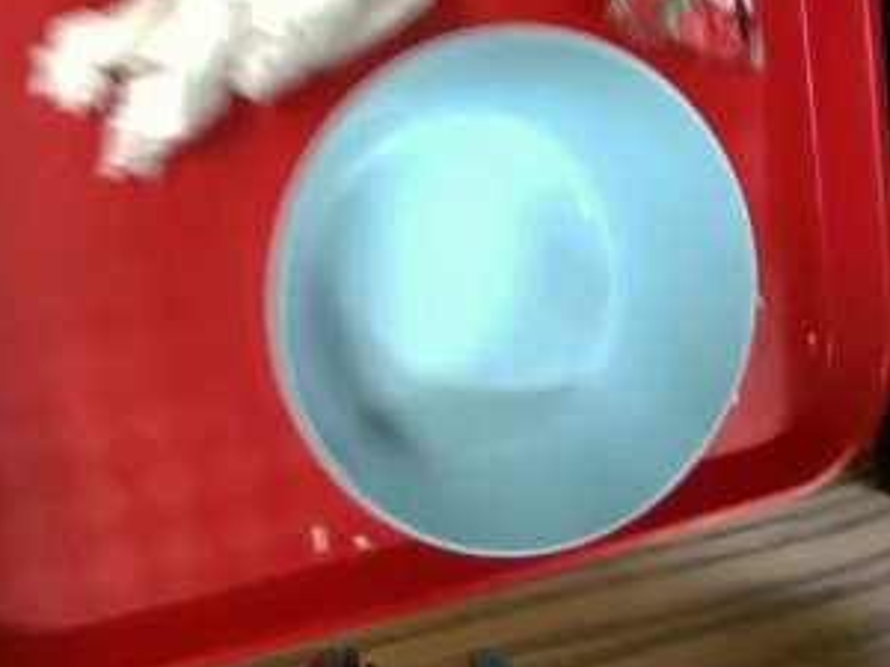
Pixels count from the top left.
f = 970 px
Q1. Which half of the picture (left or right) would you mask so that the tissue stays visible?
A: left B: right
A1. B

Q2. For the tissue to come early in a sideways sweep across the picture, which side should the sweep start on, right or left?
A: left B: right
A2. A

